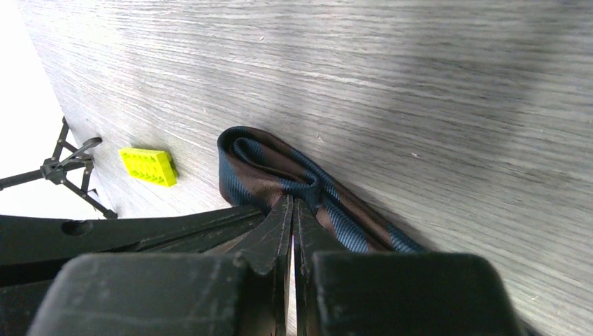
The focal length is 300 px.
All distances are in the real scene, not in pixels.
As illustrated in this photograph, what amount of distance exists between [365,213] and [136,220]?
10.0 cm

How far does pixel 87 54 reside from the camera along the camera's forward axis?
0.30 m

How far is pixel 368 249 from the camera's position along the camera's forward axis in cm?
13.8

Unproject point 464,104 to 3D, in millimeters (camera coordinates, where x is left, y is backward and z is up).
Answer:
(-54, -98, 21)

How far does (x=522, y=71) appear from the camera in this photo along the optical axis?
85 mm

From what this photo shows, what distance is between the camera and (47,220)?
0.11 metres

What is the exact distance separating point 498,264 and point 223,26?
0.17 meters

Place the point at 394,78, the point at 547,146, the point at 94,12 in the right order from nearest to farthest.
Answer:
1. the point at 547,146
2. the point at 394,78
3. the point at 94,12

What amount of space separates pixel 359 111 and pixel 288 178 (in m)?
0.05

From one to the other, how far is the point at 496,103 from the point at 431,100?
20 mm

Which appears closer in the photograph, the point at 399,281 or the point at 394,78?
the point at 399,281

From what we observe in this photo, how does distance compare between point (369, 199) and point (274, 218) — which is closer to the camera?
point (274, 218)

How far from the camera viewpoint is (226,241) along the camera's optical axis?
142mm

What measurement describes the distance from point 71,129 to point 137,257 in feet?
1.94

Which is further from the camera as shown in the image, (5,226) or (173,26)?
(173,26)

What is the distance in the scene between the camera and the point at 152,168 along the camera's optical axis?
0.917ft

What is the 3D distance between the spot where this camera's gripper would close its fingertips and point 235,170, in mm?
33

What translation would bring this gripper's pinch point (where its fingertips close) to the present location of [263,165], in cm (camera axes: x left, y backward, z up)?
(1.5, -1.0, 1.9)

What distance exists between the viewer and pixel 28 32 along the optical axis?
42.0cm

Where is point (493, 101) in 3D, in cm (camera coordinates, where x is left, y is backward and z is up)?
(-6.0, -9.3, 2.1)

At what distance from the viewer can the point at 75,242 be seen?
4.37 inches

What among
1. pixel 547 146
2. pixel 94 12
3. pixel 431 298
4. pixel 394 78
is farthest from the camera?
pixel 94 12

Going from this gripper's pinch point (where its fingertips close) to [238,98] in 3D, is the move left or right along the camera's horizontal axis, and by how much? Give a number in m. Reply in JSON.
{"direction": "left", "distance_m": 0.031}

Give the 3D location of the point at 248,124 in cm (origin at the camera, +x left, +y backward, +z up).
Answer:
(2.9, -17.8, 2.6)

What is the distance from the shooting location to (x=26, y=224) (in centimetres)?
10.6

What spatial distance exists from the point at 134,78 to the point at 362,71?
21.7cm

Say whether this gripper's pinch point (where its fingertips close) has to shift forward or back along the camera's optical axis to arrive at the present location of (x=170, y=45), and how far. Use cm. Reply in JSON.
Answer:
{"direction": "forward", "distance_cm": 4.8}
